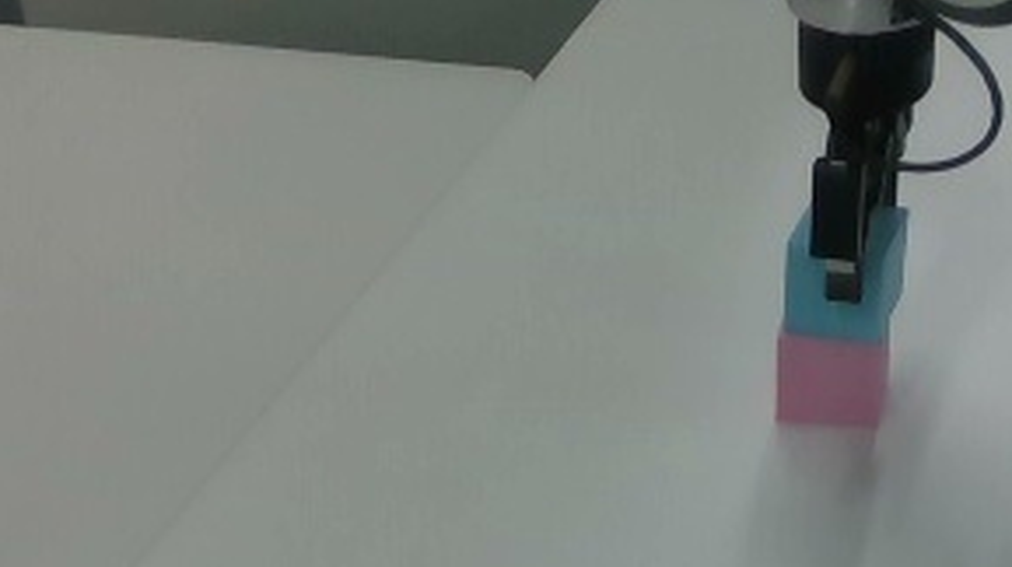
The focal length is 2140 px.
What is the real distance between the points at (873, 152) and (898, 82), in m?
0.046
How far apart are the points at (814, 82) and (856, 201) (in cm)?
7.1
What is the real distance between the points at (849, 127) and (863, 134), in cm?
0.9
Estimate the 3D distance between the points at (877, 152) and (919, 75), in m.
0.053
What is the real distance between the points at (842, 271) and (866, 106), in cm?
10.0
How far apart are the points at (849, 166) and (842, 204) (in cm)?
2.3
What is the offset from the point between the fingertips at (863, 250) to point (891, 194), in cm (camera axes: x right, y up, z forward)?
2.0, 3.7, 1.8
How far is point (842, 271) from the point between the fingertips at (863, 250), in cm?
6.1
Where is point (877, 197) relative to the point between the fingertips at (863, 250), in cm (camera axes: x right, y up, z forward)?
-0.5, 1.9, -7.5
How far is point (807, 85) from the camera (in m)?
1.192
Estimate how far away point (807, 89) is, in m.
1.193
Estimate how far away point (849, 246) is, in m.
1.198
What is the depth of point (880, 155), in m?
1.206
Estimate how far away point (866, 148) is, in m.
1.188
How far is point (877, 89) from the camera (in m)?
1.166
